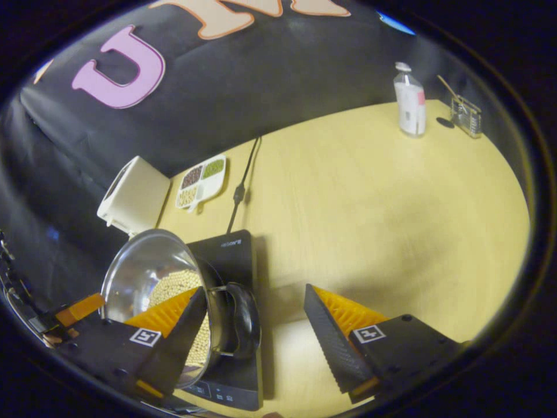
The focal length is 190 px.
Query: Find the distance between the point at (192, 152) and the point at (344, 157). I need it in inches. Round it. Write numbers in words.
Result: sixteen inches
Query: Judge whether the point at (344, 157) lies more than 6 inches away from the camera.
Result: yes
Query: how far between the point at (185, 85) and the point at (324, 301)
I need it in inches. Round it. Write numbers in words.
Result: nineteen inches
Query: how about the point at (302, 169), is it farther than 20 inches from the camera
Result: no
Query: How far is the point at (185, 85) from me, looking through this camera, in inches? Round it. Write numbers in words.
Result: twelve inches
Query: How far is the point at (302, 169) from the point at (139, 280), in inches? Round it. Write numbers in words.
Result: fourteen inches
